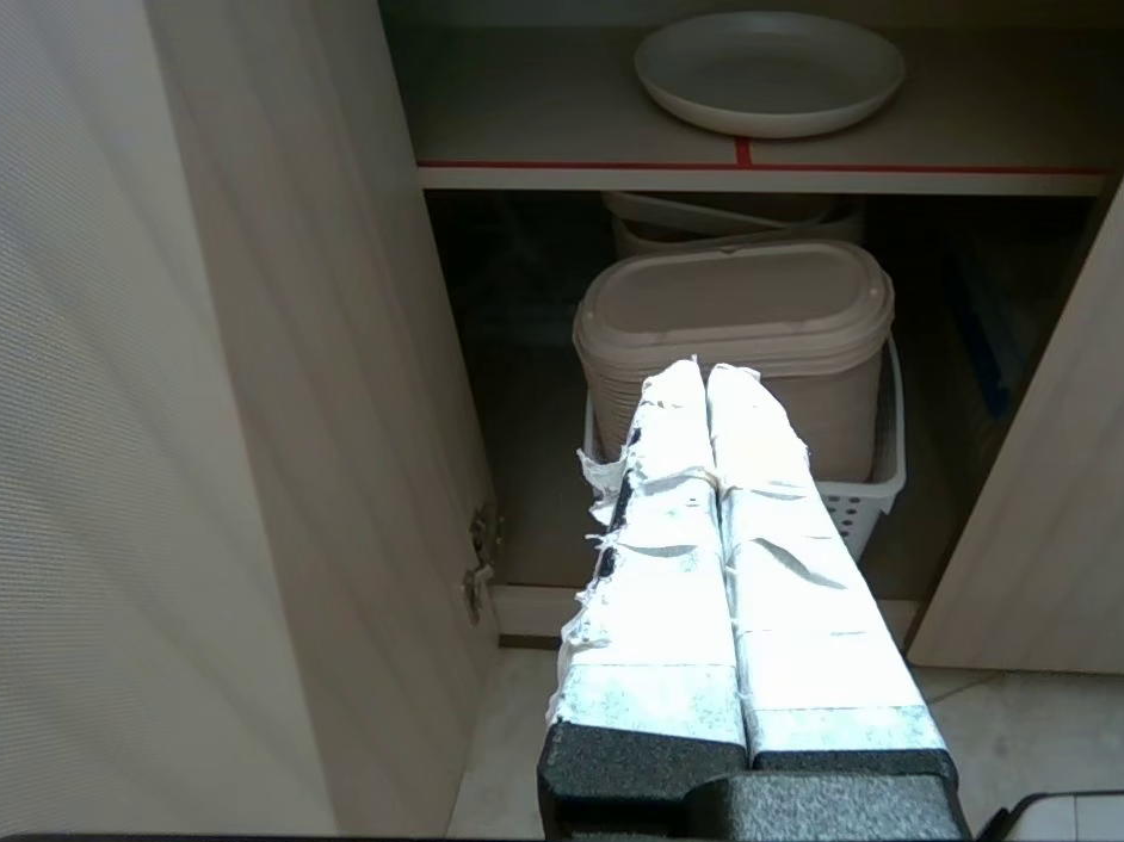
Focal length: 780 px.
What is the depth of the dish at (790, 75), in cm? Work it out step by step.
True size ≈ 19.9 cm
Edges: (636, 75), (906, 75)
Apparent size = 906 - 636 = 270 px
Distance from the camera = focal length × true size / apparent size = 780 × 19.9 / 270 = 57.5 cm
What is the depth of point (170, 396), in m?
0.29
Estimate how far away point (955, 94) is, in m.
0.58
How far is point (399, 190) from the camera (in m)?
0.49
